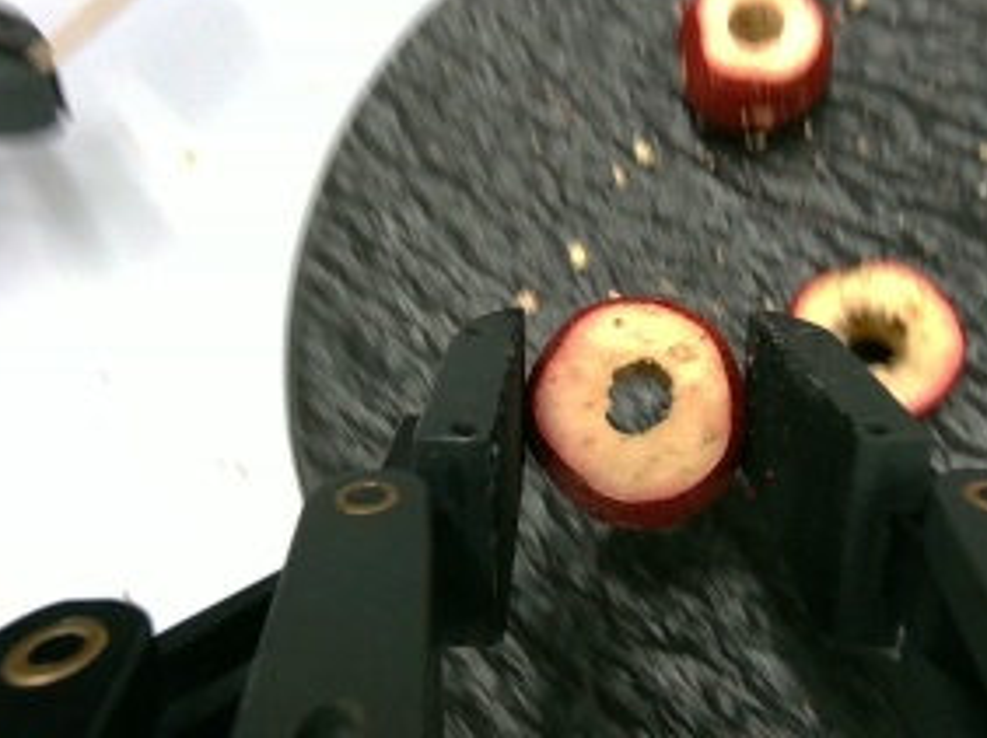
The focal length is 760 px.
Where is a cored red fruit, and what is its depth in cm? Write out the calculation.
Pixel: (757, 29)
Endpoints: (680, 50), (831, 50)
Span in the image = 831 - 680 = 151 px
Actual span ~ 2.8 cm
Distance from the camera = focal length * actual span / span in the image = 760 * 2.8 / 151 = 14.1 cm
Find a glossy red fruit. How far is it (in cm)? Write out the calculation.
Pixel: (642, 473)
Endpoints: (635, 299), (635, 526)
Span in the image = 526 - 299 = 227 px
Actual span ~ 2.5 cm
Distance from the camera = focal length * actual span / span in the image = 760 * 2.5 / 227 = 8.4 cm
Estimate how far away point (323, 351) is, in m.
0.15
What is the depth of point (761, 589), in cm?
12.8
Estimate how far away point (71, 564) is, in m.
0.17
